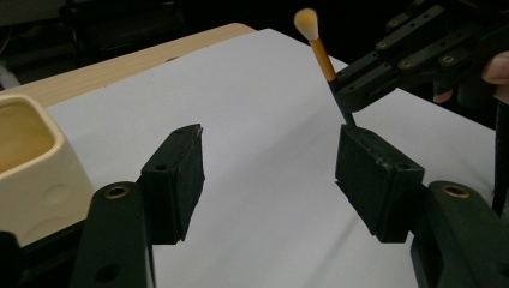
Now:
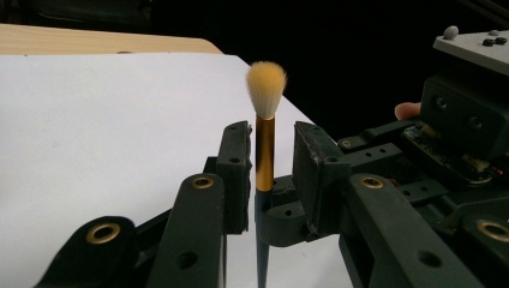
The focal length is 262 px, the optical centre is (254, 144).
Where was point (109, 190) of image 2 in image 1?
hidden
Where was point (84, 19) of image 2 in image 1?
[133, 41]
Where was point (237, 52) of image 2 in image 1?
[268, 23]
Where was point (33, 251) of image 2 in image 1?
hidden
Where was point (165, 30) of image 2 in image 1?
[199, 26]
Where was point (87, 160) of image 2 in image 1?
hidden
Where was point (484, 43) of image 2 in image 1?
out of view
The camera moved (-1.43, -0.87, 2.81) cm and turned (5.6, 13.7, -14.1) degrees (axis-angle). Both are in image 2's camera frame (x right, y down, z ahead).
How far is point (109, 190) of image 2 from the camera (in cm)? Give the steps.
Match in image 1: hidden, so can't triangulate
Estimated depth ≈ 23.6 cm
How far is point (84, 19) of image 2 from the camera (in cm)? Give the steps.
Match in image 1: (133, 41)
Lens distortion: small
With the camera's turn undone = (133, 41) rotated by (-5.6, -13.7, 14.1) degrees = (85, 21)
Shift in y = 21 − 19 = 2 px, too small to triangulate
Estimated depth ≈ 85.6 cm
